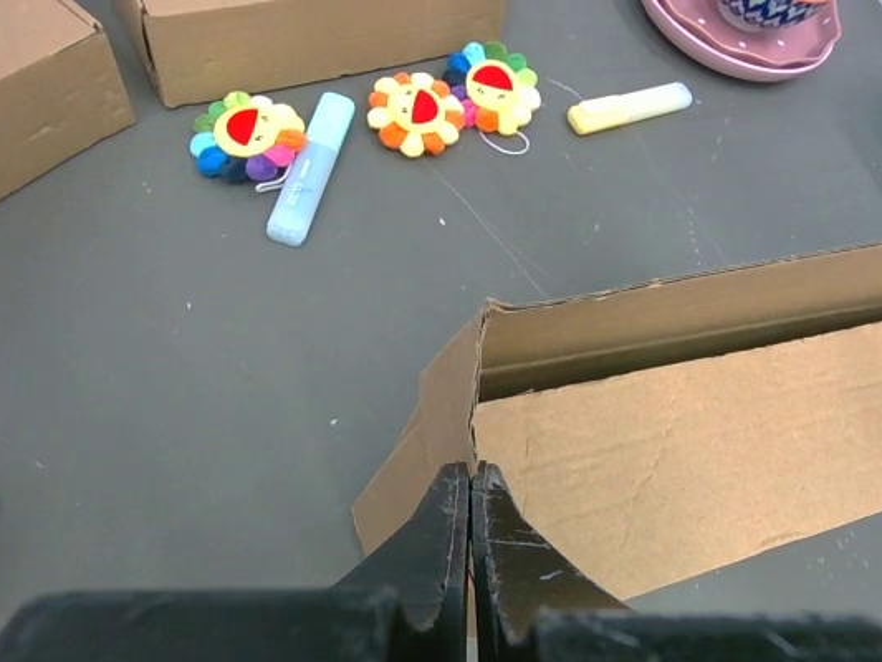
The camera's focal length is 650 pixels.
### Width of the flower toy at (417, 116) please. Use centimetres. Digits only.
6.6

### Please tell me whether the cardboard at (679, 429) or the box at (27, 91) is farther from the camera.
box

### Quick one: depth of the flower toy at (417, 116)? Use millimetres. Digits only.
437

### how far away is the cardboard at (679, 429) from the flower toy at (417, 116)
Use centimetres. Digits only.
33.3

